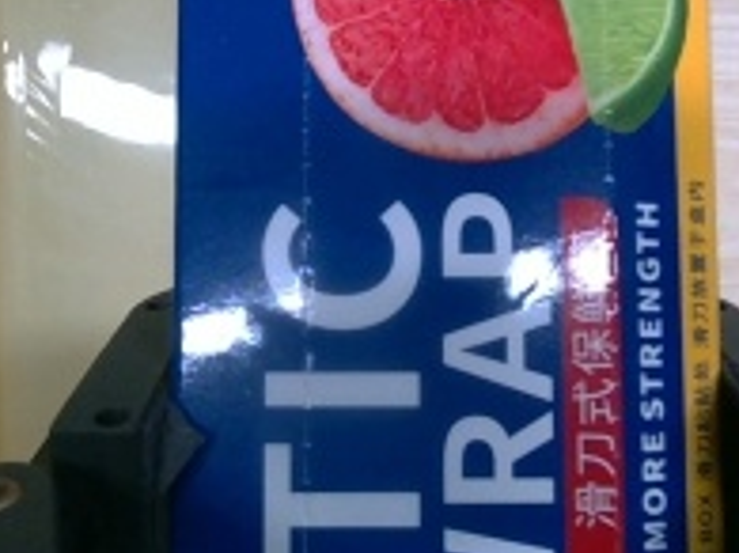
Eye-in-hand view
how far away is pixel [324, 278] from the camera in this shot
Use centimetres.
7.9 centimetres

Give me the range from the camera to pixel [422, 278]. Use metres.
0.080 metres

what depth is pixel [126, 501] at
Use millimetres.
70 millimetres

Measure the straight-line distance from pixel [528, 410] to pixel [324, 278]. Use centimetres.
2.3 centimetres

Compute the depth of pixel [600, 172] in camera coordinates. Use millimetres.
82 millimetres

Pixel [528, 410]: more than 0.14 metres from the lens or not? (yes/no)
no

